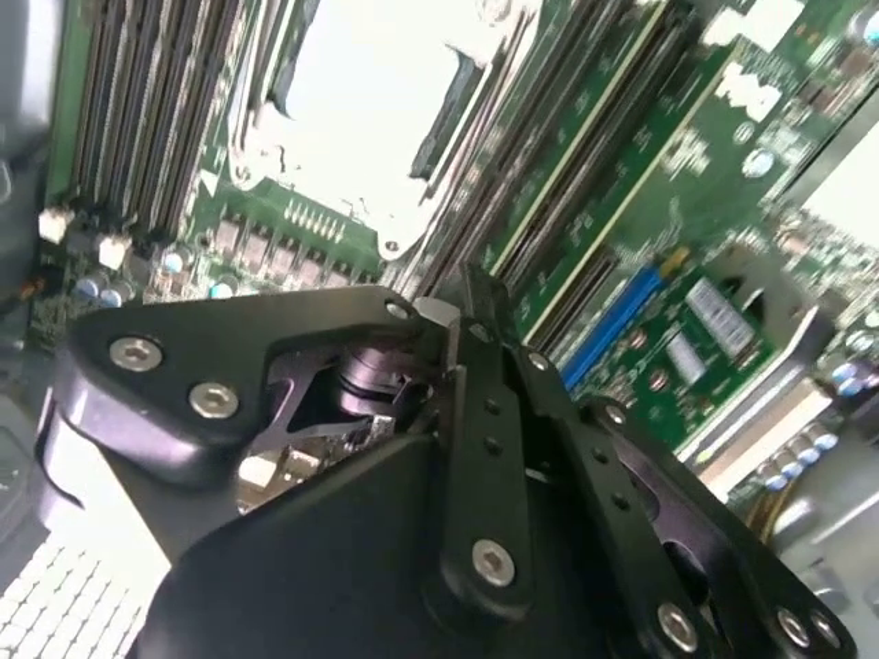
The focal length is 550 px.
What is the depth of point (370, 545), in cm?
6.6
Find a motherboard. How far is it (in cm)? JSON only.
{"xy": [606, 154], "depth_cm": 17.4}
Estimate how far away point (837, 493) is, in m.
0.226
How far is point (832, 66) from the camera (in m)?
0.160
